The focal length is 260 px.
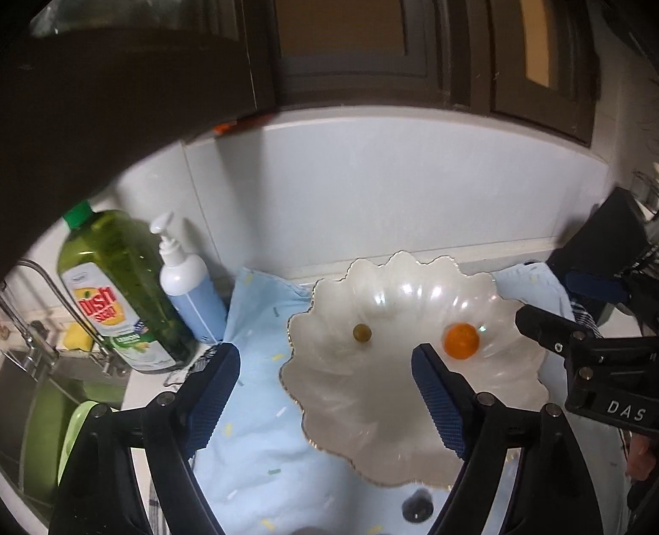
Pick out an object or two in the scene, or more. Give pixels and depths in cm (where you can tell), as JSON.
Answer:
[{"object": "pale blue cloth", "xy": [261, 447], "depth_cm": 21.7}, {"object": "green dish soap bottle", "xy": [117, 286], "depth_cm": 19.7}, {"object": "white pump bottle", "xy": [189, 290], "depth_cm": 25.9}, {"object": "metal faucet", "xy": [55, 288]}]

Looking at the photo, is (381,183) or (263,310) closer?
(381,183)

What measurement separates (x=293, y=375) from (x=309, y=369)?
0.03 m

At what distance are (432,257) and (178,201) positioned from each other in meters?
0.35

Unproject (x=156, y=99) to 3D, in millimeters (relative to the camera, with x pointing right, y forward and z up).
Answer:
(-83, 85, 83)

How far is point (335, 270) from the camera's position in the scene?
360mm

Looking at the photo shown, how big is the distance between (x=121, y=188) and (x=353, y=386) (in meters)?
0.37

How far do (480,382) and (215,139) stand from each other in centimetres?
39.9

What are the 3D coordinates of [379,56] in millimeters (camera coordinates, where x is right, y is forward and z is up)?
(81, 306, 336)

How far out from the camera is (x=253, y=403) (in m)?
0.26

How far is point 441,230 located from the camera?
0.35 m

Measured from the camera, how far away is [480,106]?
288mm

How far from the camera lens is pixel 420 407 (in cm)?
23.8

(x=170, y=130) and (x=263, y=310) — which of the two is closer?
(x=170, y=130)

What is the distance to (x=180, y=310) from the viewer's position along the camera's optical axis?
0.27m

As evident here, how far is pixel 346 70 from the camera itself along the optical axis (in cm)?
31.8

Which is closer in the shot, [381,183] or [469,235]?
[381,183]

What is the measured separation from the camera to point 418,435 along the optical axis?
0.21 meters
